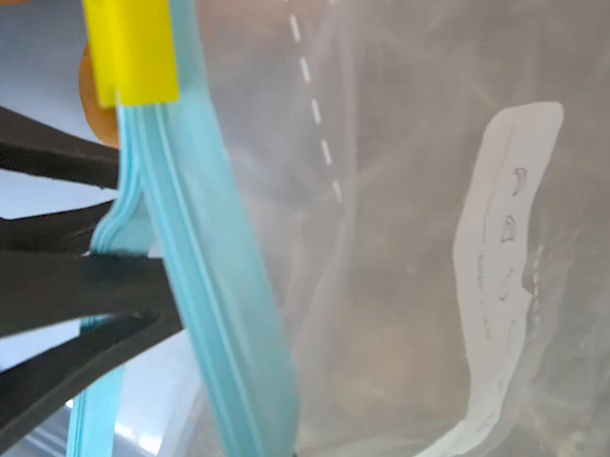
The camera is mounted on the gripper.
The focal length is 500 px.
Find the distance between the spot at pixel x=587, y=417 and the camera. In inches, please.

10.1 in

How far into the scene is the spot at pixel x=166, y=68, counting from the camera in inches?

2.7 in

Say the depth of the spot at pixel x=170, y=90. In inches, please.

2.7 in

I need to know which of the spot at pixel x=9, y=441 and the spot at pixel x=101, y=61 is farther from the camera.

the spot at pixel x=9, y=441

